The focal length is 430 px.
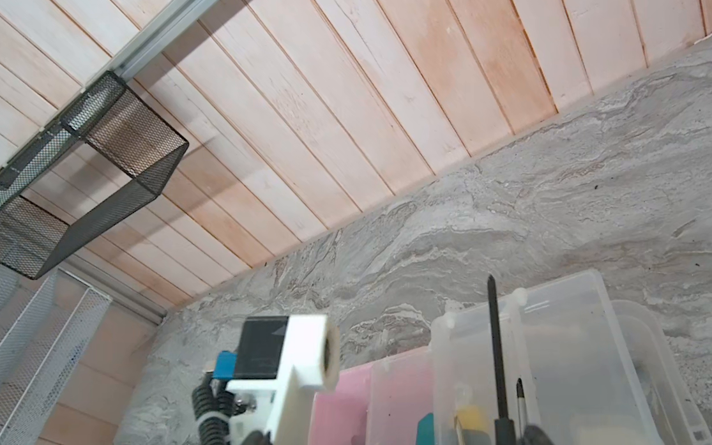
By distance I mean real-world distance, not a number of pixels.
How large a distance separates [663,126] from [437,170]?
1.032 ft

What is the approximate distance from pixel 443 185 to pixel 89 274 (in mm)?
728

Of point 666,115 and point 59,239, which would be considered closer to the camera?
point 666,115

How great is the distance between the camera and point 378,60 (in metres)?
0.58

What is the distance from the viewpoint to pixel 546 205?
0.49 metres

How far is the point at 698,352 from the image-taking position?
320 mm

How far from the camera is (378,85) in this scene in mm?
602

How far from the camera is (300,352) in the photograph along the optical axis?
21.0 centimetres

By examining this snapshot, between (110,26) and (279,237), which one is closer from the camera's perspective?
(110,26)

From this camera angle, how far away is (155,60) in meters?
0.62

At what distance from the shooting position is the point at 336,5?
0.54 metres

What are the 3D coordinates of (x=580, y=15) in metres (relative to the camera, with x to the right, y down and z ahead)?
(0.278, -0.241, 0.504)

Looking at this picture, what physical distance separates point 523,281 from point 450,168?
0.829ft

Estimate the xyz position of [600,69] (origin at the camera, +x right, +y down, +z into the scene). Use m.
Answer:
(0.327, -0.192, 0.543)

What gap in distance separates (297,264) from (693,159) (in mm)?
575

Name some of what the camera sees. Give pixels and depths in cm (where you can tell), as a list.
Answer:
- back wall (334, 31): 56.0 cm
- tool box (586, 363)

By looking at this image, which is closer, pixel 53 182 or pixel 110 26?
pixel 110 26

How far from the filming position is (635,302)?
14.42 inches
